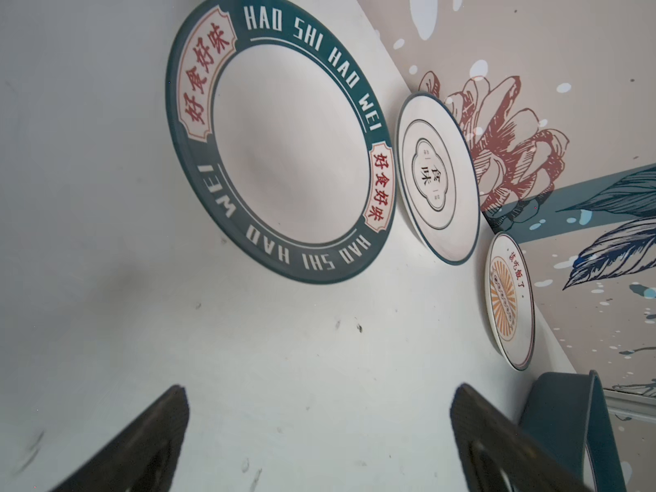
What's the camera depth reading for the spot at pixel column 250, row 50? -> 17.3 cm
What's the camera depth reading for the spot at pixel column 375, row 463? -> 20.9 cm
What's the camera depth reading for the spot at pixel column 322, row 444? -> 18.0 cm
What's the camera depth reading for the spot at pixel column 8, row 456? -> 9.3 cm
What's the camera depth reading for the spot at pixel column 90, row 112? -> 11.9 cm
What's the camera depth reading for the spot at pixel column 159, row 385? -> 12.5 cm
